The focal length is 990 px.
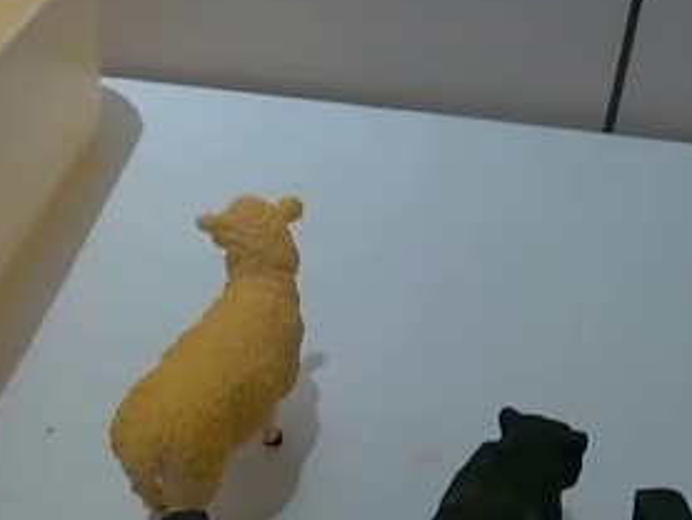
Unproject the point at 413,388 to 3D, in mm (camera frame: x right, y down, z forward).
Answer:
(21, 40, 300)

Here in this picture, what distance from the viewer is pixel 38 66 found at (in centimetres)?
32.3

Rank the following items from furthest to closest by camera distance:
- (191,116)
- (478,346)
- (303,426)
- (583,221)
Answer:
(191,116)
(583,221)
(478,346)
(303,426)

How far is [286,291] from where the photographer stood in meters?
0.249

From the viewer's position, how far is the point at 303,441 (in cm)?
27.8

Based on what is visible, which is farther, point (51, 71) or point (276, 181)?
point (276, 181)

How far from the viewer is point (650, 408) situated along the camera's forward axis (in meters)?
0.298

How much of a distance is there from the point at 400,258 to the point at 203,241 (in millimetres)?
72

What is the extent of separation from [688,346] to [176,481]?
0.191 m

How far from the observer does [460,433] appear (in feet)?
0.932

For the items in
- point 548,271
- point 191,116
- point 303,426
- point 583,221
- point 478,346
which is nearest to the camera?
point 303,426

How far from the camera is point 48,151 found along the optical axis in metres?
0.346

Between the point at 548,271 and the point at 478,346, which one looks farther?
the point at 548,271

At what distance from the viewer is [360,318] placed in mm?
328

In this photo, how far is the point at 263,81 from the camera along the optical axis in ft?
1.537

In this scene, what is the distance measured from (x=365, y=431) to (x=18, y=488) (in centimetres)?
9.5

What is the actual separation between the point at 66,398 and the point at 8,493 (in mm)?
38

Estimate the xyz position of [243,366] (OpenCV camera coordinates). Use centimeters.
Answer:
(-2.3, 2.5, 22.7)

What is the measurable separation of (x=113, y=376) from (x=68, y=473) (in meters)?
0.041

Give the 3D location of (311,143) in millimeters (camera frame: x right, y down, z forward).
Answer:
(-14, -49, 424)

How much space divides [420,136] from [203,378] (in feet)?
0.796

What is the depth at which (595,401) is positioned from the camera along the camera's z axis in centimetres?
29.9

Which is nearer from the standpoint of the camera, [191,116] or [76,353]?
[76,353]
